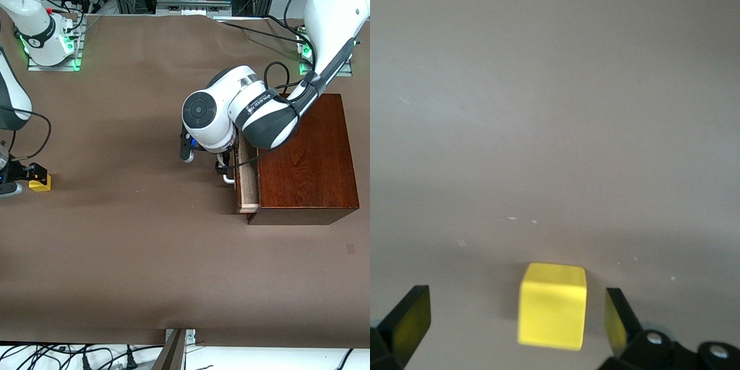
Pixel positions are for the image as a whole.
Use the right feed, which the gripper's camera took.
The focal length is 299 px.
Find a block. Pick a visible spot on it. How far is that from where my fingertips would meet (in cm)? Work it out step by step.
Where the fingertips would meet: at (520, 294), depth ~ 16.4 cm
Block: at (553, 306), depth ~ 21.6 cm
Ahead = object depth - fingertip depth = 21.6 - 16.4 = 5.2 cm
Right of the fingertips ~ 2.0 cm
Down from the fingertips ~ 2.8 cm
Straight-line distance = sqrt(ahead**2 + right**2 + down**2) = sqrt(5.2**2 + 2.0**2 + 2.8**2) = 6.2 cm
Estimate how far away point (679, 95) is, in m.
0.24
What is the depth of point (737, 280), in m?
0.25
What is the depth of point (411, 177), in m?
0.28
